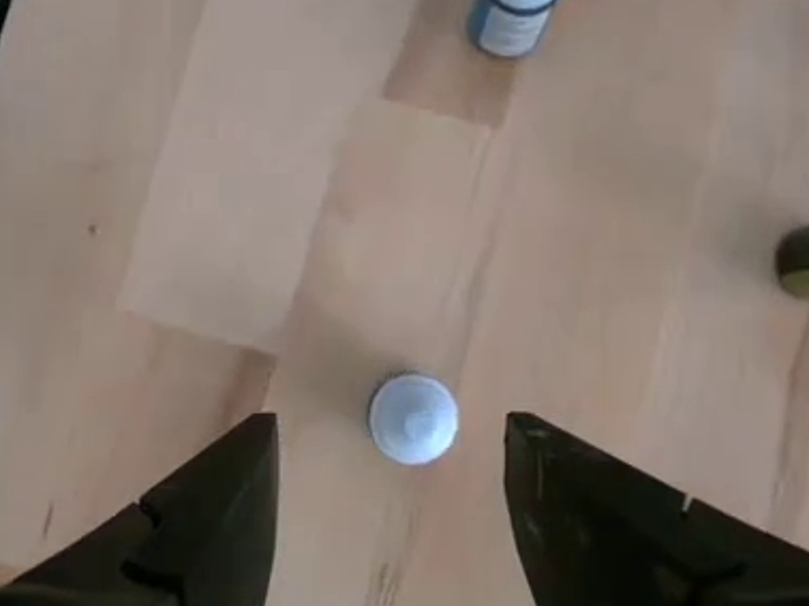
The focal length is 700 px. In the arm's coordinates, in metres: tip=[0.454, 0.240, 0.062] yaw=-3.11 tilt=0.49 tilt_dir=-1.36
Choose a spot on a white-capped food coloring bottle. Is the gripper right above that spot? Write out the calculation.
White-capped food coloring bottle: pixel (411, 416)
Spot straight below the gripper: (398, 434)
Error right in the picture ≈ 0.002 m
Error up in the picture ≈ 0.003 m
Picture right, in the arm's axes = (cos(yaw), sin(yaw)) = (cos(-3.11), sin(-3.11)) = (-1.000, -0.032)
Picture up, in the arm's axes = (-sin(yaw), cos(yaw)) = (0.032, -1.000)
Move = error right * picture right + error up * picture up = 0.002 * (-1.000, -0.032) + 0.003 * (0.032, -1.000) = (-0.002, -0.003) m
Goal = tip + move = (0.454, 0.240) + (-0.002, -0.003) = (0.452, 0.237) m
Length of the move = sqrt((-0.002)^2 + (-0.003)^2) = 0.004 m
Lined up (within 0.02 m)? 0.004 < 0.02, so yes
